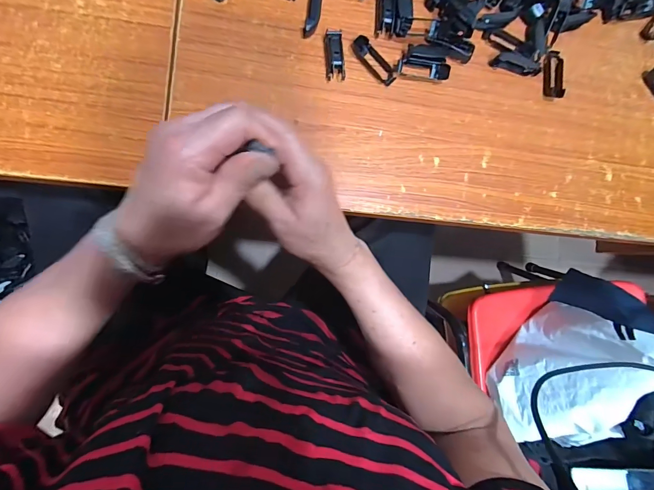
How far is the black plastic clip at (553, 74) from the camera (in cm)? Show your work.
Opposite edges: (553, 50), (553, 99)
True size ~ 5.5 cm
Size in the image = 99 - 50 = 49 px
Focal length ~ 350 px
Distance = focal length * true size / size in the image = 350 * 5.5 / 49 = 39.3 cm
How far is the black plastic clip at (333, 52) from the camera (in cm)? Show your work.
Opposite edges: (335, 30), (339, 80)
True size ~ 5.1 cm
Size in the image = sqrt((339 - 335)**2 + (80 - 30)**2) = 50 px
Distance = focal length * true size / size in the image = 350 * 5.1 / 50 = 35.7 cm
